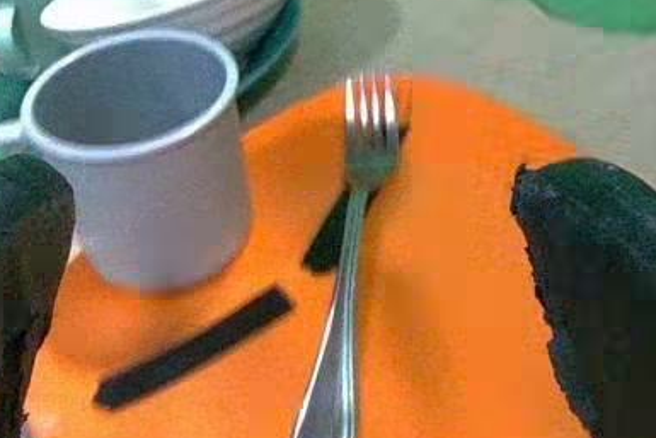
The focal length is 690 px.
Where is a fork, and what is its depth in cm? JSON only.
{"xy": [326, 426], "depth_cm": 21.7}
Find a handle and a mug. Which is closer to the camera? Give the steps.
Handle: pixel (7, 41), depth ≈ 41.4 cm
Mug: pixel (133, 115), depth ≈ 29.2 cm
Depths: 29.2 < 41.4
Closer to the camera: mug
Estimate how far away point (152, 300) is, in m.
0.280
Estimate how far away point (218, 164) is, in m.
0.253
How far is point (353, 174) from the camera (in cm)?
30.2
